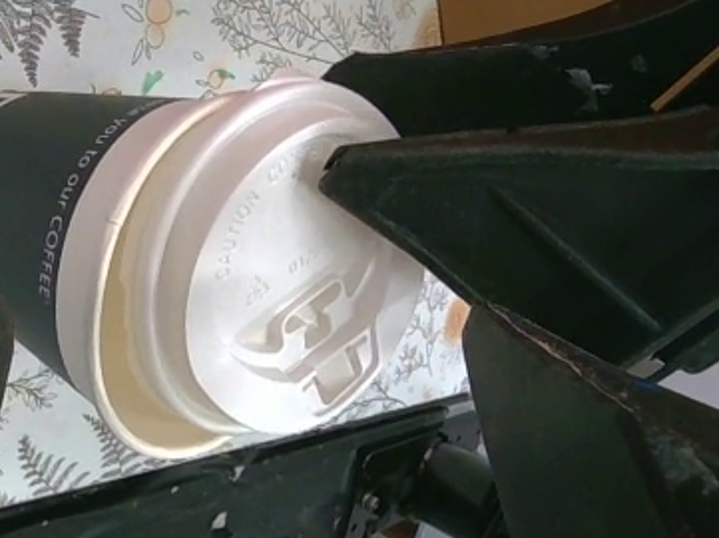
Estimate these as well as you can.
Query: I'm aiming for the cup at <166, 252>: left or right from here?
Result: Left
Query: What's the distance between the gripper's fingertips and the white lid at <271, 305>?
Result: Approximately 0.8 inches
Query: Quick check: fingertips to the cup at <166, 252>, along the approach axis, how far?
Result: Approximately 0.4 inches
